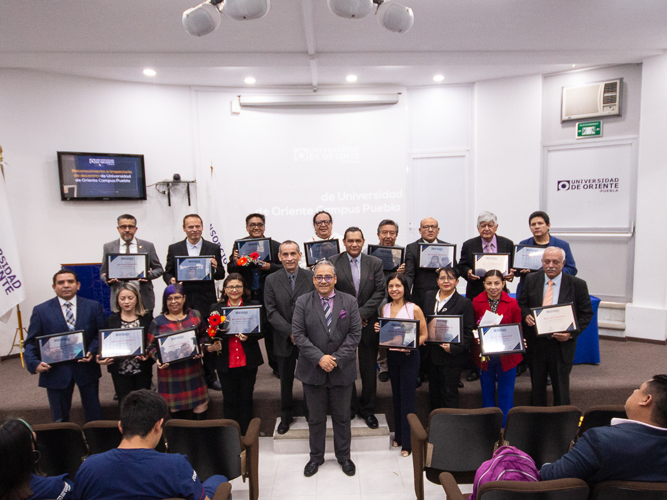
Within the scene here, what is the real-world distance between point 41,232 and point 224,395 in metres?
4.10

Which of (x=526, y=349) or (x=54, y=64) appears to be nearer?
(x=526, y=349)

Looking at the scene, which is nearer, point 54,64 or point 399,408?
point 399,408

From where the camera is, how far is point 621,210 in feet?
19.9

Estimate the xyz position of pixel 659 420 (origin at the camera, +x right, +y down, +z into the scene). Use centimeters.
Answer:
(137, 72, 183)

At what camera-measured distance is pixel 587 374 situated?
464 cm

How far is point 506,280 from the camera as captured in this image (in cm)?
392

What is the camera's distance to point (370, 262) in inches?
150

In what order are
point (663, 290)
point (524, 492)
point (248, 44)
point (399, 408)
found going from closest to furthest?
point (524, 492)
point (399, 408)
point (248, 44)
point (663, 290)

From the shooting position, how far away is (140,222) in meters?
6.39

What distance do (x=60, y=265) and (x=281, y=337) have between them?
4.12m

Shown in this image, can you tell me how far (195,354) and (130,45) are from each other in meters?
3.55

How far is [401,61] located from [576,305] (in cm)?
348

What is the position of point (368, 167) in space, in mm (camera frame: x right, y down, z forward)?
(565, -1340, 6905)

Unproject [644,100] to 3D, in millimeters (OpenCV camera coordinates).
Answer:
(4072, -1962, 5667)

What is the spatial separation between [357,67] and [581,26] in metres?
2.64

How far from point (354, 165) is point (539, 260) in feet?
11.8

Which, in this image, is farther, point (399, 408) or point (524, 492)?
point (399, 408)

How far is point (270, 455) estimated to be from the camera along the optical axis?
381 cm

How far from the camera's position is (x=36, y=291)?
573cm

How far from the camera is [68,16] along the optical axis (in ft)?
12.6

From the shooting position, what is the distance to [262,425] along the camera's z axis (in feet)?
13.6

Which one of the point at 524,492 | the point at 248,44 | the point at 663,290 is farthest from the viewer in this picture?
the point at 663,290
